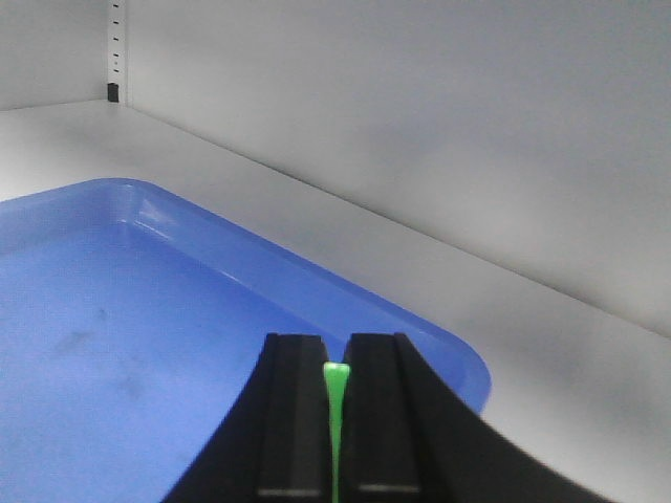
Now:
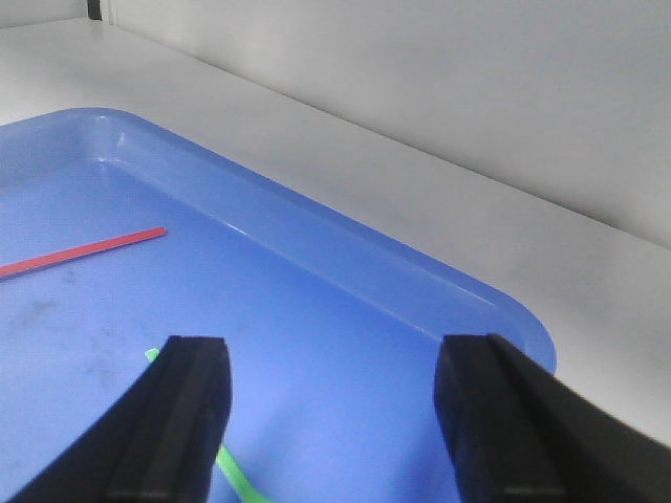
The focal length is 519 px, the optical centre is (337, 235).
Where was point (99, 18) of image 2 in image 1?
[116, 101]
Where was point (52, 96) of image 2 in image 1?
[78, 167]
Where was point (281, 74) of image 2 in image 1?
[275, 155]
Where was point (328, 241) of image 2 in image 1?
[315, 291]
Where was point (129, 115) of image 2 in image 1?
[150, 185]
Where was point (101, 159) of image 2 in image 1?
[124, 221]
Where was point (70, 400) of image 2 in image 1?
[106, 408]
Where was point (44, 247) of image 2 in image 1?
[79, 290]
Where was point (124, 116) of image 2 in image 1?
[146, 186]
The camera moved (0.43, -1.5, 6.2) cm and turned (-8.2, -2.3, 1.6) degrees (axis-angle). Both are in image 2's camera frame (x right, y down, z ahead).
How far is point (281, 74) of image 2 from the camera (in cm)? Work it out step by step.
Same point in image 1: (275, 155)
Lens distortion: small
Without the rotation = (275, 155) rotated by (8.2, 2.3, -1.6) degrees = (291, 79)
Shift in x = 291 − 281 = 10 px
Pixels from centre = 291 − 337 = -46 px
Depth = (focal length × move right − pixels from centre × move ahead) / shift = (519 × 0.43 − (-46) × 6.2) / 10 = (223.17 − (-285.2)) / 10 = 508.37 / 10 = 50.8 cm
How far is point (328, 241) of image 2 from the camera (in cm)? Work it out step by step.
Same point in image 1: (315, 291)
Lens distortion: small
Without the rotation = (315, 291) rotated by (8.2, 2.3, -1.6) degrees = (336, 217)
Shift in y = 217 − 241 = -24 px
Pixels from centre = 217 − 235 = -18 px
Depth = (focal length × move down − pixels from centre × move ahead) / shift = (519 × (-1.5) − (-18) × 6.2) / (-24) = (-778.5 − (-111.6)) / (-24) = -666.9 / (-24) = 27.8 cm
